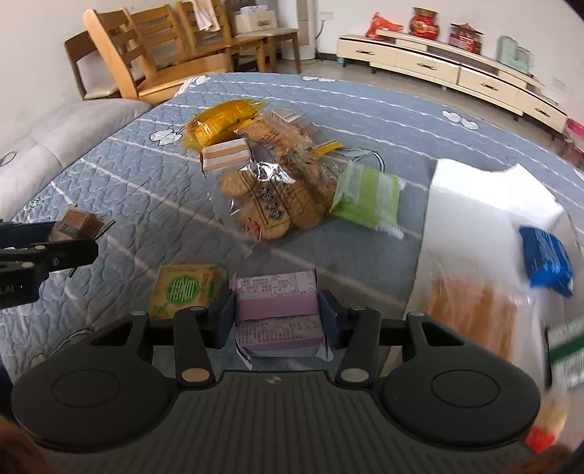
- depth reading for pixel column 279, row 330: 4.8in
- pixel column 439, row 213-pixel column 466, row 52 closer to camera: Pixel column 439, row 213
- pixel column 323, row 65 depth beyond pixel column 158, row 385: 82.4in
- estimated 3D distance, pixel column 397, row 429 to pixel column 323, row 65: 105.9in
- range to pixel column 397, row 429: 1.6in
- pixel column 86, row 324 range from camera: 7.1in
